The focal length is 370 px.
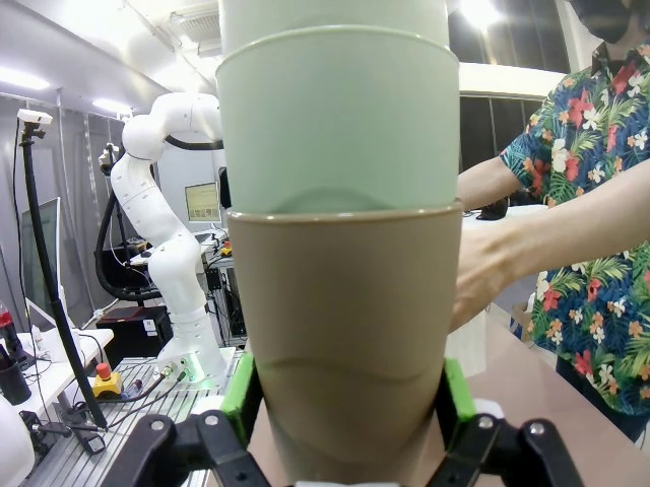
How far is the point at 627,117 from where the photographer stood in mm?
411

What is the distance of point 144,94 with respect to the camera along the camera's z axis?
396.3 cm

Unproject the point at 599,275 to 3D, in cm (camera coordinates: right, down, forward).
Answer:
(48.8, 2.9, 51.8)

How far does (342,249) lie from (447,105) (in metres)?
0.05

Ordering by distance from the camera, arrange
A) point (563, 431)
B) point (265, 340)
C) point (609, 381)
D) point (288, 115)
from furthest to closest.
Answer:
point (609, 381)
point (563, 431)
point (265, 340)
point (288, 115)

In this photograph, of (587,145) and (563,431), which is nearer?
(563,431)

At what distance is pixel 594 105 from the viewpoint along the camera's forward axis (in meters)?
0.49

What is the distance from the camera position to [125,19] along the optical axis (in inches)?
77.63

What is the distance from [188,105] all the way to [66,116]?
11.995 feet

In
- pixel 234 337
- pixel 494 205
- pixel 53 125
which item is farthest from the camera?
pixel 53 125

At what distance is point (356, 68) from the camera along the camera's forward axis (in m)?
0.07

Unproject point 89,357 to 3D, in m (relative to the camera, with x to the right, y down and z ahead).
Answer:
(-0.688, 0.290, 0.895)

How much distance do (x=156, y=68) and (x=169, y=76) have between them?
345 mm

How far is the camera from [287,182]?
0.09 meters

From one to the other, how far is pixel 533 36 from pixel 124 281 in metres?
6.53

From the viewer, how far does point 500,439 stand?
89mm

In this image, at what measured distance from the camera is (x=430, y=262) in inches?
3.64

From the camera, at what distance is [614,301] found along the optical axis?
0.48 m

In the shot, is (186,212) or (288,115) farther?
(186,212)

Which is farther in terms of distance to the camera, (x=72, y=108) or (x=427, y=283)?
(x=72, y=108)

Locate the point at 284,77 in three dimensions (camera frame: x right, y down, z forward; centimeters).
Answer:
(-0.9, -4.2, 7.8)

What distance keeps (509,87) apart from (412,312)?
6.92 metres

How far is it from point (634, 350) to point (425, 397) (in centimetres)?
58.6
